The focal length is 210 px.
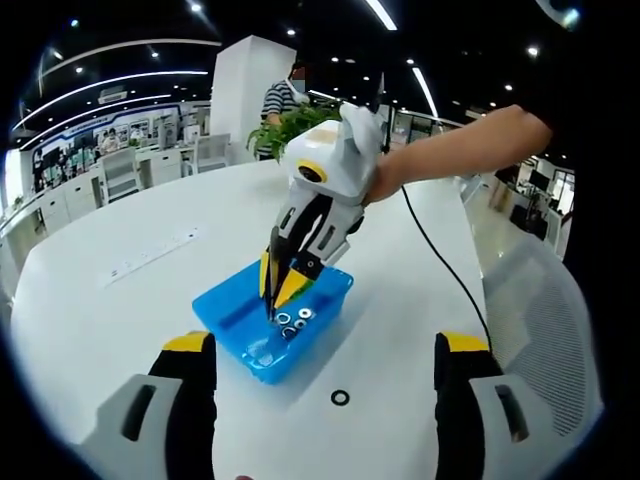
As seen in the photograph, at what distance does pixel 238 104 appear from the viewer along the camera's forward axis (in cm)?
243.0

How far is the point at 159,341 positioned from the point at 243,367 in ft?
0.40

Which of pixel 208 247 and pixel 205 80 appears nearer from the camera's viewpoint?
pixel 208 247

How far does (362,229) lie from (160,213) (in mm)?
580

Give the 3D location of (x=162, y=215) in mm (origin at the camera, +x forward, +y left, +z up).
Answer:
(473, 464, 73)

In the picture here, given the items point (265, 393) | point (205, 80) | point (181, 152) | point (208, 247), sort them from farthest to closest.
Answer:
1. point (205, 80)
2. point (181, 152)
3. point (208, 247)
4. point (265, 393)

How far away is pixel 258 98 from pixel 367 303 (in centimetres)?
334.3

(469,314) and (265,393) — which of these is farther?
(469,314)

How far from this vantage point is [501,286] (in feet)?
1.05

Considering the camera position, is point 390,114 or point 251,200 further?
point 390,114

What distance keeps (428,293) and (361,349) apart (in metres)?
0.17

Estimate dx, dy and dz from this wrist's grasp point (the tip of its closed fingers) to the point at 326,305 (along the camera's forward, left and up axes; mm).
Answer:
(106, 1, -11)

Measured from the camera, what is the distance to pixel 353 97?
4409 millimetres

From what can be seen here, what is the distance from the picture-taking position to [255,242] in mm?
414

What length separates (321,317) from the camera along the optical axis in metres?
0.22

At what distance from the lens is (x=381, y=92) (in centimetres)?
154.5

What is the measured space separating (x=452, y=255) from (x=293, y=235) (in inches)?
16.61

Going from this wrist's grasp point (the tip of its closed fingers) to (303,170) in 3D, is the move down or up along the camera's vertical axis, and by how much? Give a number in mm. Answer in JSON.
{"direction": "up", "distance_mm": 117}

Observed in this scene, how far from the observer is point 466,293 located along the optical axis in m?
0.33

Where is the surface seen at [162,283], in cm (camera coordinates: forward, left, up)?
(26.9, 26.7, -7.0)

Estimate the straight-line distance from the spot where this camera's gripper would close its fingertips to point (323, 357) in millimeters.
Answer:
126

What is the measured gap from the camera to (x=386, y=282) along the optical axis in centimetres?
34.8

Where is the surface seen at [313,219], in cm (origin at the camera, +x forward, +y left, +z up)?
(23.6, 1.2, 2.4)

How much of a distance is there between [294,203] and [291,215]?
1.3 cm

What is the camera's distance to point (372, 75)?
3.78m

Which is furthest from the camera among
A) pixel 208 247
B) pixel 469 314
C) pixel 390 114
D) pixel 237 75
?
pixel 237 75

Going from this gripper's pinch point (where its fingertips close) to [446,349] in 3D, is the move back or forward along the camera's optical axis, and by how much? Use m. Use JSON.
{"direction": "back", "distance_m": 0.038}
